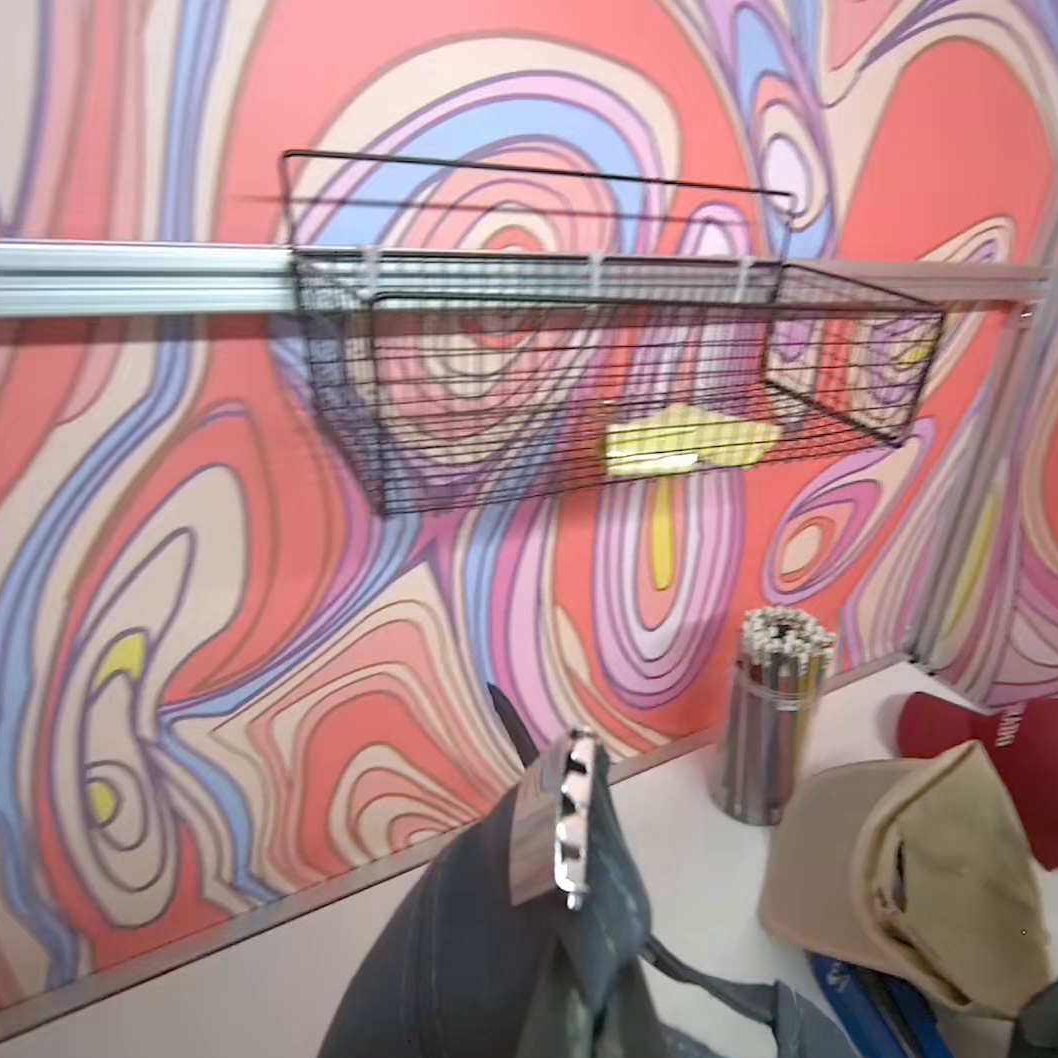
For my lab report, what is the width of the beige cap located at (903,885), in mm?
Roughly 231 mm.
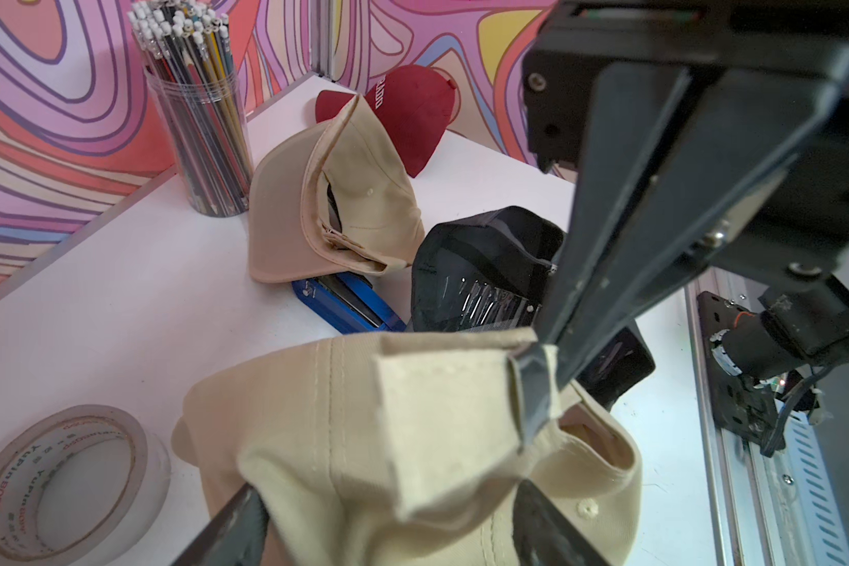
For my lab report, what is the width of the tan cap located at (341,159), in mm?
Roughly 201 mm.
